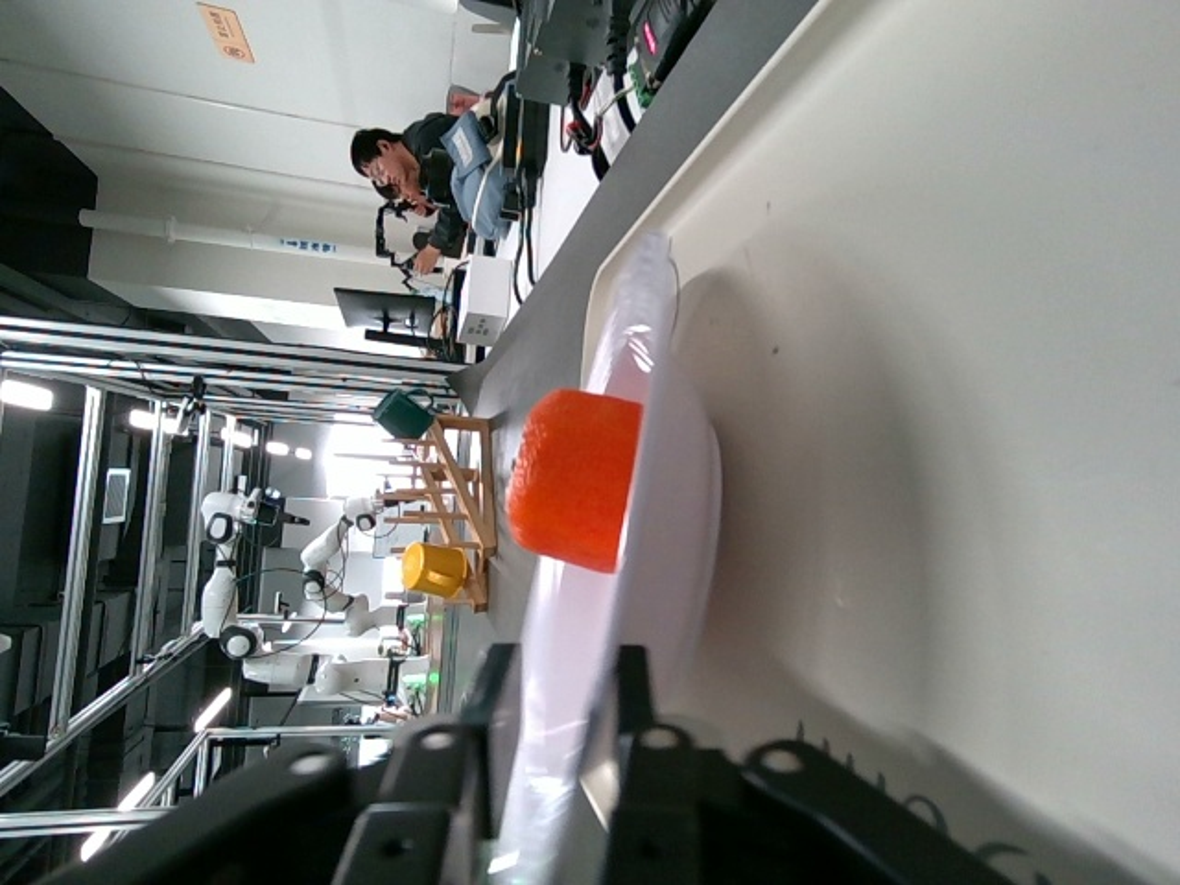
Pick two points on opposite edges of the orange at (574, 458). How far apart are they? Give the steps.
Real size ~ 5.5 cm
Opposite edges: (556, 559), (586, 394)
Size in the image = sqrt((586 - 556)**2 + (559 - 394)**2) = 168 px
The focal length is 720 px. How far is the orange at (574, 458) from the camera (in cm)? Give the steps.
Depth = focal length * real size / size in the image = 720 * 5.5 / 168 = 23.6 cm
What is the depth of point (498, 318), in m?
1.079
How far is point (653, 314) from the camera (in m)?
0.233
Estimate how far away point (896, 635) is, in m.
0.140
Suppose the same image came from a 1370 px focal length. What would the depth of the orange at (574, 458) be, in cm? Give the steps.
Depth = focal length * real size / size in the image = 1370 * 5.5 / 168 = 44.9 cm
